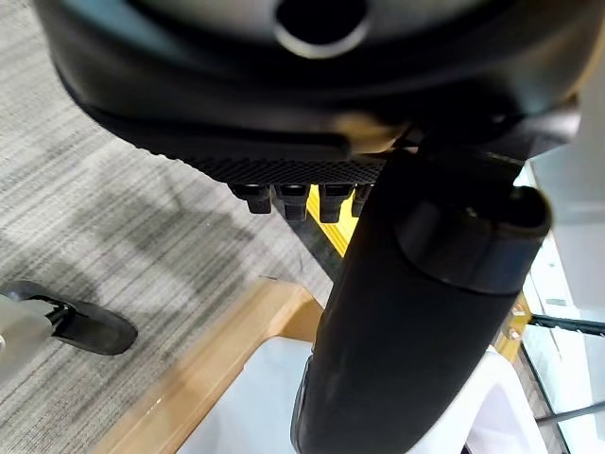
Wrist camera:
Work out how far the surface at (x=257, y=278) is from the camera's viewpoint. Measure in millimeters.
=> 627 mm
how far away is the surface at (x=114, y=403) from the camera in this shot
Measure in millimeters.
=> 501 mm
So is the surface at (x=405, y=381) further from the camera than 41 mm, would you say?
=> yep
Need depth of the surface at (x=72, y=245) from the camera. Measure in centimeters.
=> 48.4 cm
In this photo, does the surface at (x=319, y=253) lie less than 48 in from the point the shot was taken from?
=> yep
